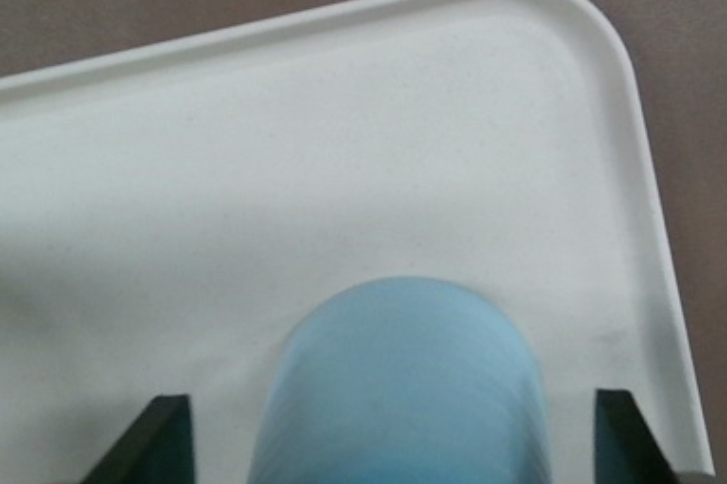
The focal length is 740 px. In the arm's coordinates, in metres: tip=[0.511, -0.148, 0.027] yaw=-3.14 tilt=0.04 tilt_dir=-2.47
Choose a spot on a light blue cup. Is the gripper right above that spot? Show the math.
Light blue cup: pixel (401, 465)
Spot straight below the gripper: (396, 411)
Offset right in the picture: about 0.002 m
Offset up in the picture: about 0.010 m, after correcting for the viewing angle (in raw pixels, the point is below the landing spot)
Picture right, in the arm's axes = (cos(yaw), sin(yaw)) = (cos(-3.14), sin(-3.14)) = (-1.000, -0.002)
Picture up, in the arm's axes = (-sin(yaw), cos(yaw)) = (0.002, -1.000)
Move = offset right * picture right + offset up * picture up = 0.002 * (-1.000, -0.002) + 0.010 * (0.002, -1.000) = (-0.002, -0.010) m
Goal = tip + move = (0.511, -0.148) + (-0.002, -0.010) = (0.509, -0.158) m
Length of the move = sqrt((-0.002)^2 + (-0.010)^2) = 0.010 m
Lined up (within 0.02 m)? 0.010 < 0.02, so yes
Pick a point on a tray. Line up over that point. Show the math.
Tray: pixel (80, 240)
Spot straight below the gripper: (396, 411)
Offset right in the picture: about -0.084 m
Offset up in the picture: about 0.033 m
Picture right, in the arm's axes = (cos(yaw), sin(yaw)) = (cos(-3.14), sin(-3.14)) = (-1.000, -0.002)
Picture up, in the arm's axes = (-sin(yaw), cos(yaw)) = (0.002, -1.000)
Move = offset right * picture right + offset up * picture up = -0.084 * (-1.000, -0.002) + 0.033 * (0.002, -1.000) = (0.084, -0.033) m
Goal = tip + move = (0.511, -0.148) + (0.084, -0.033) = (0.595, -0.181) m
Length of the move = sqrt(0.084^2 + (-0.033)^2) = 0.090 m
Lined up before moving (within 0.02 m)? 0.090 >= 0.02, so no
